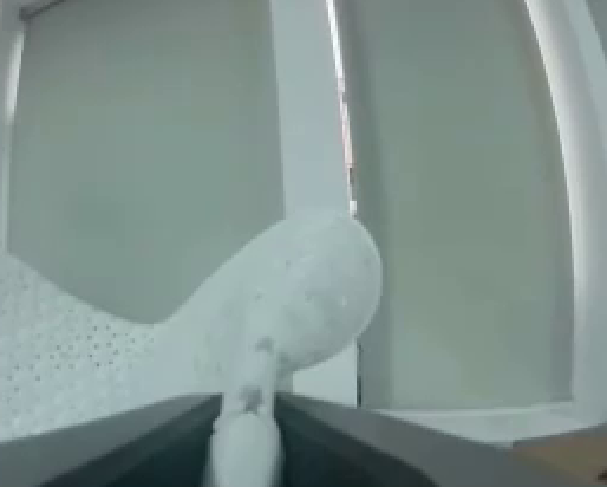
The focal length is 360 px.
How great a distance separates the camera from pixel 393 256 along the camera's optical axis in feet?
4.188

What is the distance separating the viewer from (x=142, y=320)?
4.581 ft

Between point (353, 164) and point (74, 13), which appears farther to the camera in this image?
point (74, 13)

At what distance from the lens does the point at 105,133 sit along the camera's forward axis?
1.435m

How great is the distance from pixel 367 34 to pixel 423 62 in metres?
0.247

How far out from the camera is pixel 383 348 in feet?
4.200

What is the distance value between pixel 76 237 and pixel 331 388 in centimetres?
128.9

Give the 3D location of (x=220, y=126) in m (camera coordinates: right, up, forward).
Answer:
(-0.322, 0.468, 1.346)

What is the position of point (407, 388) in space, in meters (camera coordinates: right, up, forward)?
(0.384, -0.525, 1.265)

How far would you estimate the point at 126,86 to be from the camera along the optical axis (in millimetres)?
1418

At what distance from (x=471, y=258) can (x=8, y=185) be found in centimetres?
225.1

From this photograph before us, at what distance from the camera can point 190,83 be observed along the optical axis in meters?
1.368

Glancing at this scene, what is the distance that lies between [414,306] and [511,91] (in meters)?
0.859

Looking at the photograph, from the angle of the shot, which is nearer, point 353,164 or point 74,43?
point 353,164

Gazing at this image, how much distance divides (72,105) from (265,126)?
1049 mm

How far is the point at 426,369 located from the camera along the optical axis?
1255mm

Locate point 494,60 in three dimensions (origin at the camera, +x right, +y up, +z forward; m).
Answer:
(0.739, 0.667, 1.199)

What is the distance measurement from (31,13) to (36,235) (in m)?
1.432

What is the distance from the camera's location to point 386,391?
4.191 ft

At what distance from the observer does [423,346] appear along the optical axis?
125.7cm

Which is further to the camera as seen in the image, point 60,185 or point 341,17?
point 60,185
